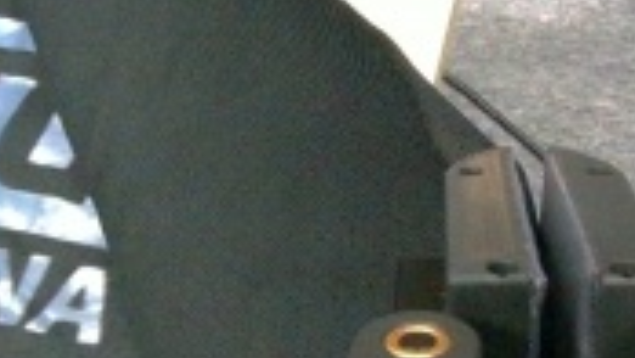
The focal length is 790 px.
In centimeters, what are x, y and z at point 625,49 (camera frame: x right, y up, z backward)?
(42.2, 17.8, -103.4)

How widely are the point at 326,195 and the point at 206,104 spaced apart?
0.139 ft

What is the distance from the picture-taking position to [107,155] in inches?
7.89

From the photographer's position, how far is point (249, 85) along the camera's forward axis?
0.668 ft

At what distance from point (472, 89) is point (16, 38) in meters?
0.857

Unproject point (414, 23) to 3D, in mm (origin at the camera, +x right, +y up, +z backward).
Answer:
(27, 42, -216)

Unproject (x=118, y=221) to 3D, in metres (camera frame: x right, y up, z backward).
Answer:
(-0.044, -0.010, -0.191)

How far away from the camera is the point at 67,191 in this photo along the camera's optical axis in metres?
0.198

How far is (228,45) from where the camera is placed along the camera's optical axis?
8.29 inches

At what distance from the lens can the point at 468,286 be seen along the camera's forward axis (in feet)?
0.261

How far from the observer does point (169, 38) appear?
0.708 feet

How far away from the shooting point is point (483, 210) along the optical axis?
0.309ft

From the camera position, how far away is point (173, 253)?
0.185 meters

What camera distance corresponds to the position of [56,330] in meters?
0.180

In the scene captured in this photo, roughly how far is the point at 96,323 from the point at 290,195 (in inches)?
1.95

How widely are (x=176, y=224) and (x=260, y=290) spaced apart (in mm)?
27

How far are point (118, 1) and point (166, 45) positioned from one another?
0.072 feet

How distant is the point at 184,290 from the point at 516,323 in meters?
0.111
